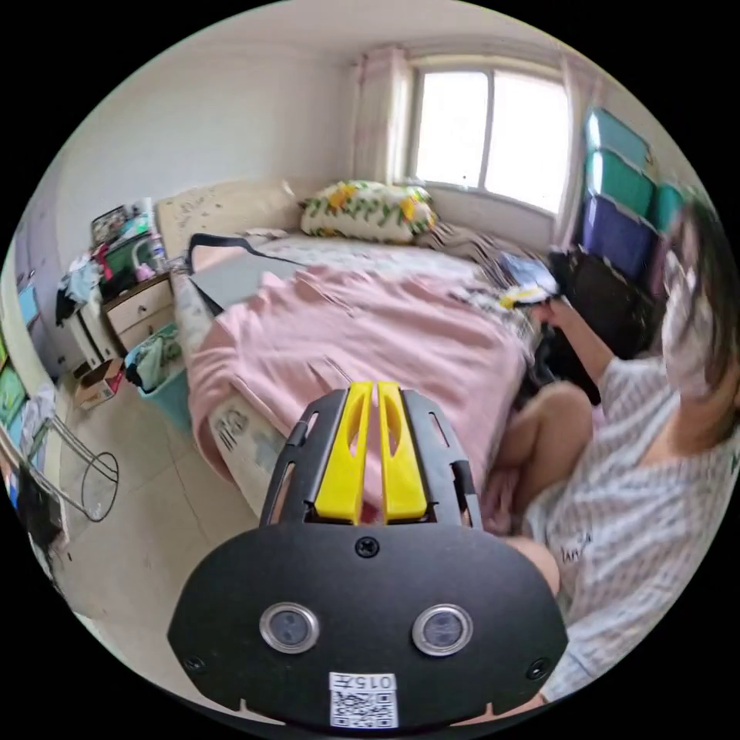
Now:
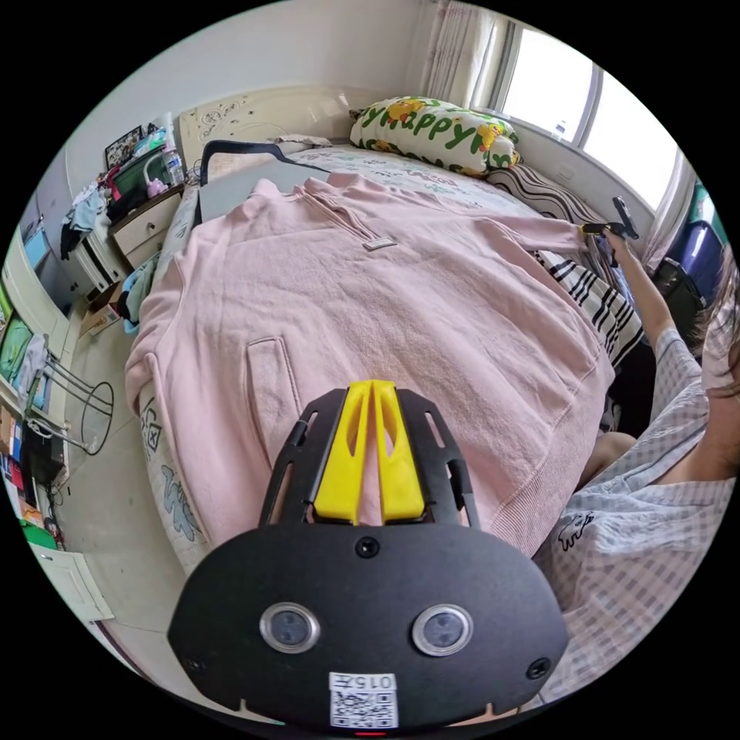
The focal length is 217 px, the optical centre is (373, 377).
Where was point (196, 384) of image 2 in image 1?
[277, 385]
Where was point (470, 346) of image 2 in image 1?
[413, 348]
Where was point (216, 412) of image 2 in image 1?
[296, 393]
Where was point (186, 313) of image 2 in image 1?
[248, 357]
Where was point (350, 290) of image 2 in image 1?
[348, 335]
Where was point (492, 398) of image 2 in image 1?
[429, 364]
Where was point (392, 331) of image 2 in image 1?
[375, 348]
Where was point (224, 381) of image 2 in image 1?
[297, 380]
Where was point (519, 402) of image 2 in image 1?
[445, 365]
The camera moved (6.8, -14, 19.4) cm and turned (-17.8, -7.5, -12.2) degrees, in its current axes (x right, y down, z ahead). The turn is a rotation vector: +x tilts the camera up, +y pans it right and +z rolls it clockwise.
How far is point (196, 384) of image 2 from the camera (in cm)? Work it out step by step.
In image 1: (277, 385)
Lens distortion: too large to triangulate
Depth ≈ 17.7 cm
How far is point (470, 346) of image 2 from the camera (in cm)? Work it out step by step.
In image 1: (413, 348)
Lens distortion: small
With the camera's turn undone = (413, 348) rotated by (17.8, 7.5, 12.2) degrees = (462, 286)
Parallax in y = 286 - 346 = -60 px
Pixels from centre = 286 - 377 = -91 px
Depth = (focal length · move down - pixels from centre · move ahead) / parallax = (217 · (-14) - (-91) · 19.4) / (-60) = (-3038 - (-1765.4)) / (-60) = -1272.6 / (-60) = 21.2 cm
